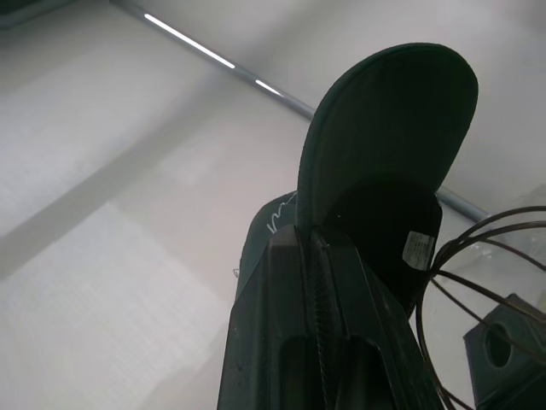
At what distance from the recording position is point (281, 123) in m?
0.883

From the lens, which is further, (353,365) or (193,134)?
(193,134)

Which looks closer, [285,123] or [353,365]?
[353,365]

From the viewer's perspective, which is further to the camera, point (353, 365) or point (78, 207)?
point (78, 207)

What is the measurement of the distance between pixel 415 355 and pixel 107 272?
0.748m

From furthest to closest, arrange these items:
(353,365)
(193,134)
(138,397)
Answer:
1. (193,134)
2. (138,397)
3. (353,365)

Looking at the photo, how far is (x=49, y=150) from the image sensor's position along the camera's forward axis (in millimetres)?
806

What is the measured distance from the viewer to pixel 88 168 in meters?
0.797

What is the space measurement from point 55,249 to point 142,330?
0.259 m

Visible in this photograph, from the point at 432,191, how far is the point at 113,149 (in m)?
0.826

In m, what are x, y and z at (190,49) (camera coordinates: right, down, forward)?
(-0.238, -0.453, 0.963)

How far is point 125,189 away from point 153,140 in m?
0.144

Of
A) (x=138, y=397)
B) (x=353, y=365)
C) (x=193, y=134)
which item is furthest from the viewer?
(x=193, y=134)

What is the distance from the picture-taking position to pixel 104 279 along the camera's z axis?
2.282 ft

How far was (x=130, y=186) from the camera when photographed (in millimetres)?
789

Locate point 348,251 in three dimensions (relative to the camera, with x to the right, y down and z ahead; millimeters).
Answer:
(18, 10, 79)

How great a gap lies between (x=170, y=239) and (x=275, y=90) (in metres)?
0.482

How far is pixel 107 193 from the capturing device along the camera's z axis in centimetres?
77.7

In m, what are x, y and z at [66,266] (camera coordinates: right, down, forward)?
(-0.431, 0.123, 0.697)

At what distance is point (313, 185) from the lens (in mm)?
91

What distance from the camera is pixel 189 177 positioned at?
813mm

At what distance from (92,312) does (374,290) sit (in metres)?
0.731

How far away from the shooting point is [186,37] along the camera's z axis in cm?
96.5
